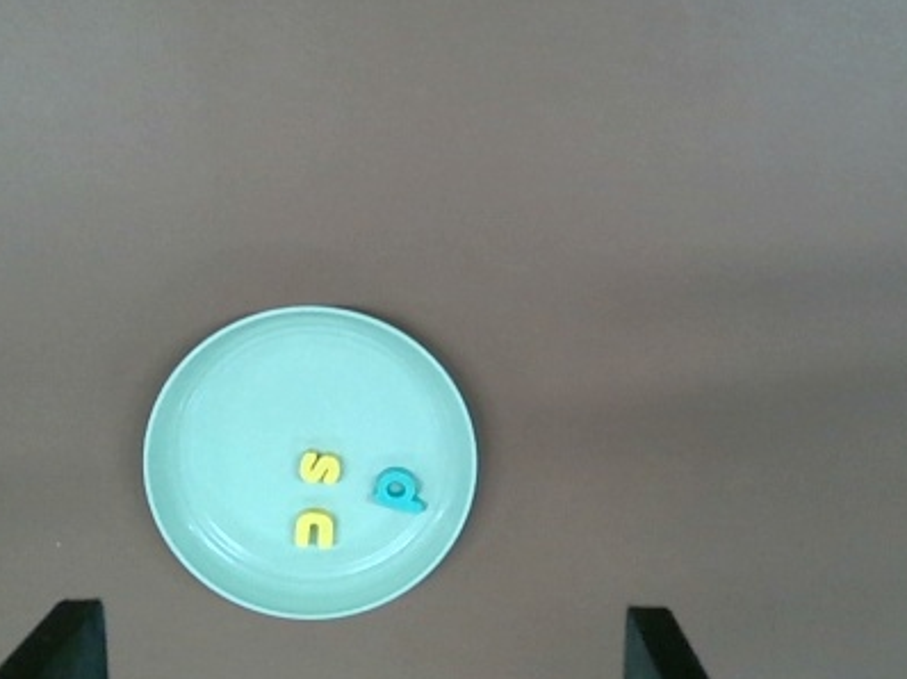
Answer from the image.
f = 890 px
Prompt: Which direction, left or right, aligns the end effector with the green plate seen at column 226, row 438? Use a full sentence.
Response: With the gripper as reference, the green plate seen at column 226, row 438 sits to the left.

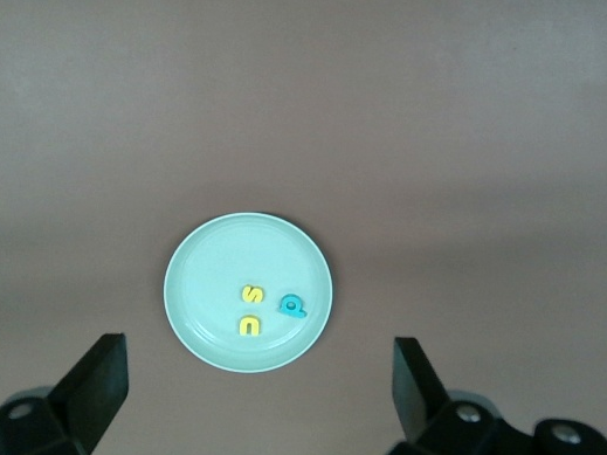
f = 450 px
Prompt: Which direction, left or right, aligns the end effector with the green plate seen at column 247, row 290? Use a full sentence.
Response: With the gripper as reference, the green plate seen at column 247, row 290 sits to the left.

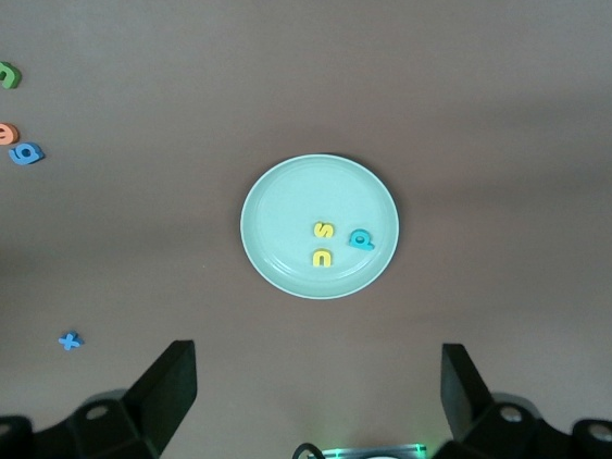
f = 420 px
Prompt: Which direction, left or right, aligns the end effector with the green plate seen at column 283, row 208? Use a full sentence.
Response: With the gripper as reference, the green plate sits to the left.

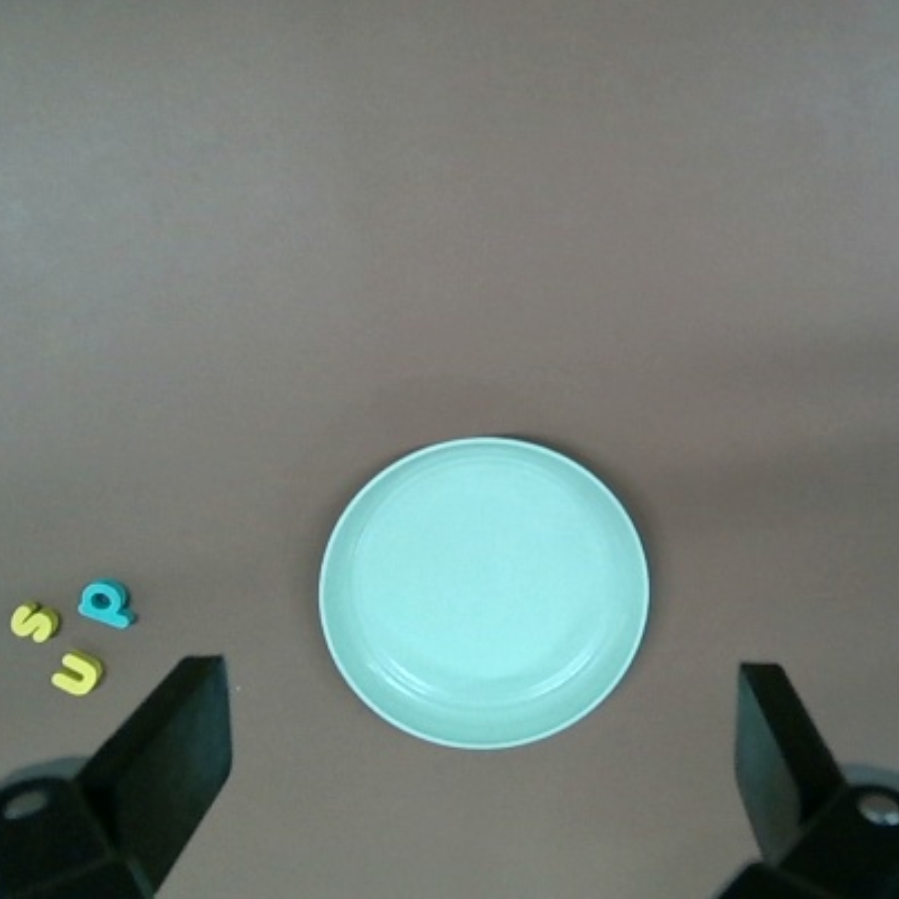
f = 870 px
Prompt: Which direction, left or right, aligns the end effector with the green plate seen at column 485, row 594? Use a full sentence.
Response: With the gripper as reference, the green plate sits to the left.

